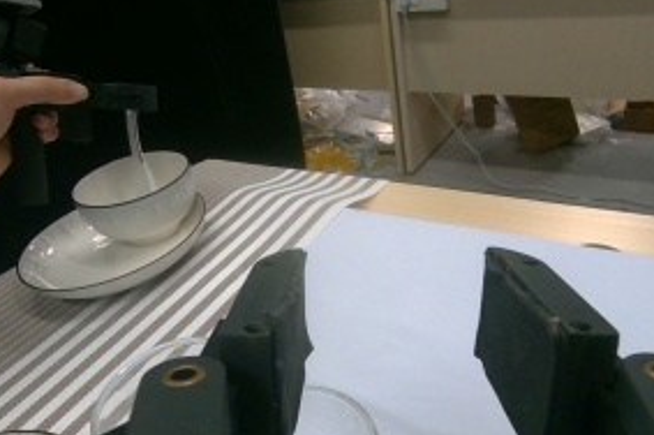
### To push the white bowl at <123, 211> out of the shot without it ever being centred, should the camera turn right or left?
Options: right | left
right

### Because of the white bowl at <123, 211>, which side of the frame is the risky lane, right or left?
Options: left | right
left

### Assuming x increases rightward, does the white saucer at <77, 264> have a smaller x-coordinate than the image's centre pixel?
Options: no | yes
yes

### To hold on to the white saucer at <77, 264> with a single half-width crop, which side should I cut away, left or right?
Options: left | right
right

